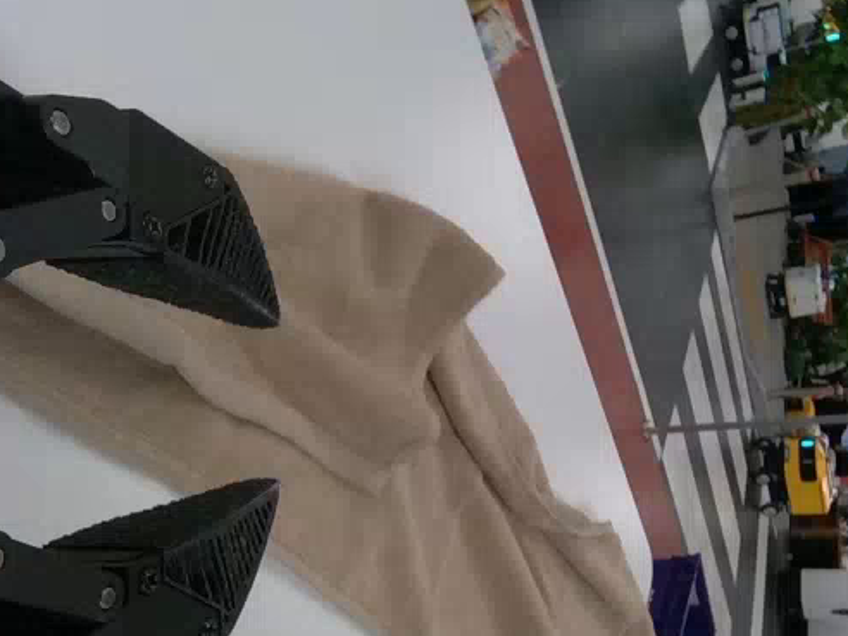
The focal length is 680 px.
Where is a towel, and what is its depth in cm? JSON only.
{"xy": [421, 519], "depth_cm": 42.6}
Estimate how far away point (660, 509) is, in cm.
397.1
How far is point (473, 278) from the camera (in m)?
0.416
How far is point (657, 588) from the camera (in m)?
2.271
